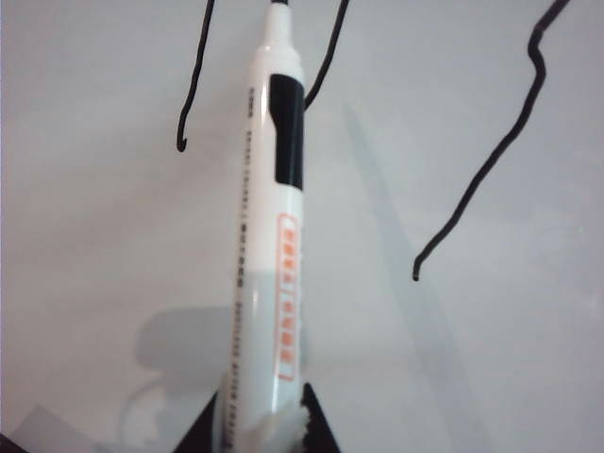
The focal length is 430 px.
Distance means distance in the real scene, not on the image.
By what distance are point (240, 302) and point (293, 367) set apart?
18 mm

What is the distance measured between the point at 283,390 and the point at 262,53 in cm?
8.2

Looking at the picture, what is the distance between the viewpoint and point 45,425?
340 mm

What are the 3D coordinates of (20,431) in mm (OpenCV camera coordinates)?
(-233, 168, 347)

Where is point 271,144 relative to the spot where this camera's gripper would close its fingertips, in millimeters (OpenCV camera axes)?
(0, -57, 8)

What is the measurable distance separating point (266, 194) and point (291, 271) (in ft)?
0.06

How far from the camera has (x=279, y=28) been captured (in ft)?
0.38

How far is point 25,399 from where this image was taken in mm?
342

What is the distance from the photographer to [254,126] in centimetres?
10.5

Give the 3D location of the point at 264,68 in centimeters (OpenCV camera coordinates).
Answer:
(-1.1, -4.0, 11.0)

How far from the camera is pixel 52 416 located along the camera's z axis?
339 millimetres

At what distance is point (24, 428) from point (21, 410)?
0.053ft

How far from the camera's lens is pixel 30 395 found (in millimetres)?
343

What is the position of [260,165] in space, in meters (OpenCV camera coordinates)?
(-0.011, -0.014, 0.102)

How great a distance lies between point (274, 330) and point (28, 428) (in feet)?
1.19

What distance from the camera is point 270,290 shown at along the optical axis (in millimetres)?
93

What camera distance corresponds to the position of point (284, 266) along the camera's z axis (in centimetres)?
9.6

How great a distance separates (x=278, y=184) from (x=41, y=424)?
14.02 inches

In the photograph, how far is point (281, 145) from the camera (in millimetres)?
104

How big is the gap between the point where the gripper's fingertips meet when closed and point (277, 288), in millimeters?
24
